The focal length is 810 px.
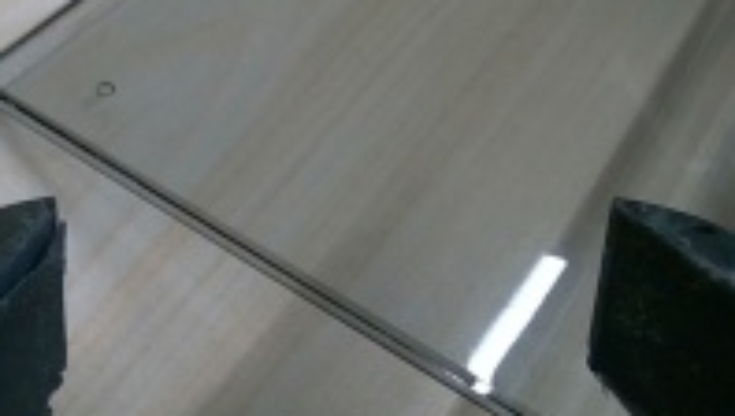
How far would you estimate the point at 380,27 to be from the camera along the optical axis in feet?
0.57

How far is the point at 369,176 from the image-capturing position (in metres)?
0.16

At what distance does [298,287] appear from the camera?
0.14 metres

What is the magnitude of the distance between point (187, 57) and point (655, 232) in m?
0.10

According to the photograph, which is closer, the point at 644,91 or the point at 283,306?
the point at 283,306

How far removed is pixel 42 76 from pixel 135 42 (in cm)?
1.9

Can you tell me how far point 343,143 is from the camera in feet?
0.51

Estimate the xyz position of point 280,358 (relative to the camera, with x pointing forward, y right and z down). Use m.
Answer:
(0.133, -0.015, 0.025)

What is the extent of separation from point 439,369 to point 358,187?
3.6cm

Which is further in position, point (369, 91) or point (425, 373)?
point (369, 91)

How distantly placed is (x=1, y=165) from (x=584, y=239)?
112mm

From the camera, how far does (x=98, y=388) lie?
0.12 m

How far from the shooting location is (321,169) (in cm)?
15.2

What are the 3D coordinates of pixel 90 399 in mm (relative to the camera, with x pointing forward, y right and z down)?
(118, -42, 29)

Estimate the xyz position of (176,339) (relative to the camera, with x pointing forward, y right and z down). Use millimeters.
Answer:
(128, -31, 21)

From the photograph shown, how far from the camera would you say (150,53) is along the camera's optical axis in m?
0.15

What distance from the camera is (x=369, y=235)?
150mm

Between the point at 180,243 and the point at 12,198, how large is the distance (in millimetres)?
29

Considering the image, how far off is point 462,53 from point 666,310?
0.11 metres

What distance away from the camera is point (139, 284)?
0.423 ft

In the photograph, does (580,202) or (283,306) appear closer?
(283,306)

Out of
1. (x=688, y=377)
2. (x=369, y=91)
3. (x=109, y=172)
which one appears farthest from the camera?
(x=369, y=91)

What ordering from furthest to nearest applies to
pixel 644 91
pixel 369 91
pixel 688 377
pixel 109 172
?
1. pixel 644 91
2. pixel 369 91
3. pixel 109 172
4. pixel 688 377
